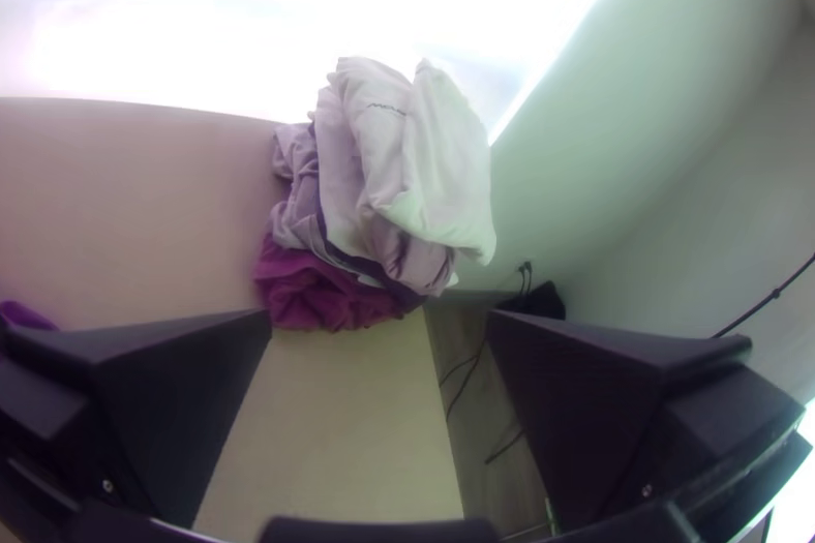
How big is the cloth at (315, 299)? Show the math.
True size ≈ 14.7 cm
Edges: (254, 271), (372, 325)
Size in the image = sqrt((372 - 254)^2 + (325 - 271)^2) = 130 px
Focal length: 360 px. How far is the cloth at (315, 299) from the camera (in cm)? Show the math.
Distance from the camera = focal length * true size / size in the image = 360 * 14.7 / 130 = 40.7 cm
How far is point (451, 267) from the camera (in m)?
0.401
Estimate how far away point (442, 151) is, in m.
0.378
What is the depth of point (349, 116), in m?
0.398
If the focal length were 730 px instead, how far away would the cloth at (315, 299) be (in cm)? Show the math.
Distance from the camera = focal length * true size / size in the image = 730 * 14.7 / 130 = 82.5 cm
